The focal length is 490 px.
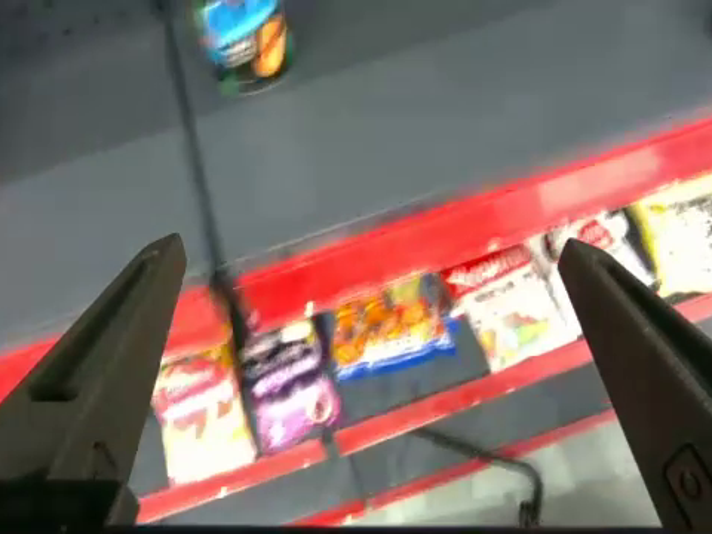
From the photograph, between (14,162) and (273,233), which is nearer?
(273,233)

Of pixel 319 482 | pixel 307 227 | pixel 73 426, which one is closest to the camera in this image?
pixel 73 426

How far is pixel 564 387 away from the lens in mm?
1019

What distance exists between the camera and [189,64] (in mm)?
396

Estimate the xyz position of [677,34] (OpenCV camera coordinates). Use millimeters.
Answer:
(219, -159, 341)

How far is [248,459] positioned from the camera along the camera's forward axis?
2.033 feet

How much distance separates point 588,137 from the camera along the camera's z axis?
0.980 ft

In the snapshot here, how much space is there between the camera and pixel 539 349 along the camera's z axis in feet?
2.141

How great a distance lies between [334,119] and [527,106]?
0.128 metres

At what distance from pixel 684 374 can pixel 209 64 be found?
0.399 m

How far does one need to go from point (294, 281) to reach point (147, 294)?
0.189 meters

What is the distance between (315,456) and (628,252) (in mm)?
515

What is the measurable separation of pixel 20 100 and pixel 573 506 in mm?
1147

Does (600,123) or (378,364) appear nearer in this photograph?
(600,123)

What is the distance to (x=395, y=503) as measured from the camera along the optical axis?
1.022m

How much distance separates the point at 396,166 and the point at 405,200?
29 millimetres

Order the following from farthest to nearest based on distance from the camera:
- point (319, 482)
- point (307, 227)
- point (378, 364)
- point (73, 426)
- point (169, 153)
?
point (319, 482) → point (378, 364) → point (169, 153) → point (307, 227) → point (73, 426)

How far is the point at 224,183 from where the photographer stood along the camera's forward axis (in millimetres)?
319

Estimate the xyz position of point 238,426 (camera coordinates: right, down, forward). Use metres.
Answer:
(-0.158, 0.213, 0.635)

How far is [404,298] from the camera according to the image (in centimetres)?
67.7

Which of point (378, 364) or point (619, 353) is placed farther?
point (378, 364)

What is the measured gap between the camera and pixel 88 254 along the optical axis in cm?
30.2

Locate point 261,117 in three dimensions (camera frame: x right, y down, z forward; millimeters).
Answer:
(-68, -107, 348)
